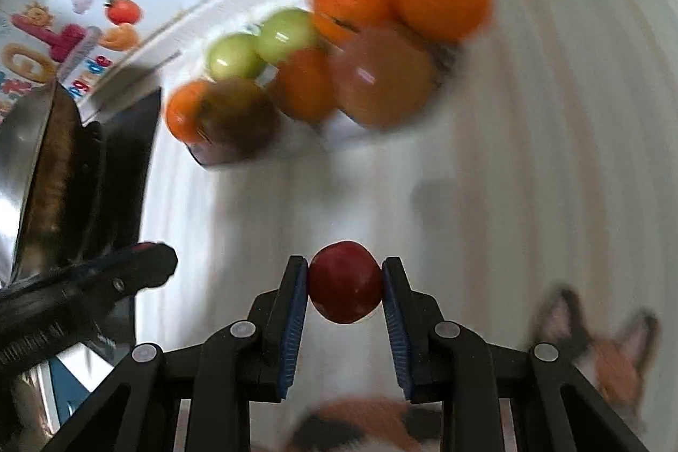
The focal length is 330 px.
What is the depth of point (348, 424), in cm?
19.2
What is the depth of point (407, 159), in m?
0.228
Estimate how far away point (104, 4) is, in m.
0.312
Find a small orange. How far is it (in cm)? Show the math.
Pixel: (302, 87)
Opposite edges: (293, 52), (309, 123)
Span in pixels = sqrt((309 - 293)**2 + (123 - 52)**2) = 73 px
Real span ~ 5.2 cm
Distance = focal length * real span / span in pixels = 330 * 5.2 / 73 = 23.5 cm
